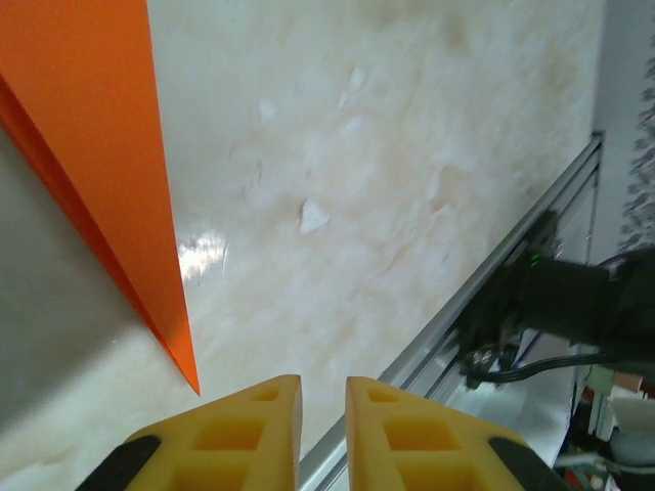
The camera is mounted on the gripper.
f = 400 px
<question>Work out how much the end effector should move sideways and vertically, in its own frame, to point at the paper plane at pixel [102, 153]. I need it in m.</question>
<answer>0.052 metres left, 0.051 metres up.</answer>
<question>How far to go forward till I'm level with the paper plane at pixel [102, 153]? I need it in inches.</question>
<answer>1.0 inches.</answer>
